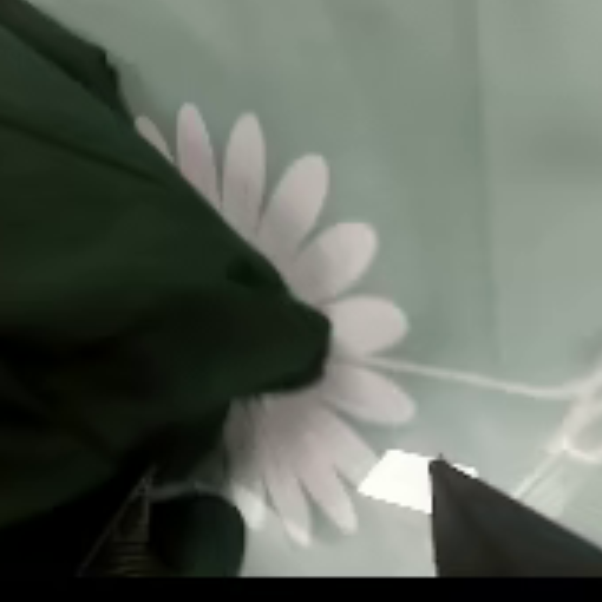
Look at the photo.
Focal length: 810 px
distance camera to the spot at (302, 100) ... 19.7 cm
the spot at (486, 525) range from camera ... 15.6 cm
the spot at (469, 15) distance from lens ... 16.3 cm
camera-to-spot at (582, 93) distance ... 15.3 cm
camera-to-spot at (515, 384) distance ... 17.8 cm
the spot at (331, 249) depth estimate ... 20.6 cm
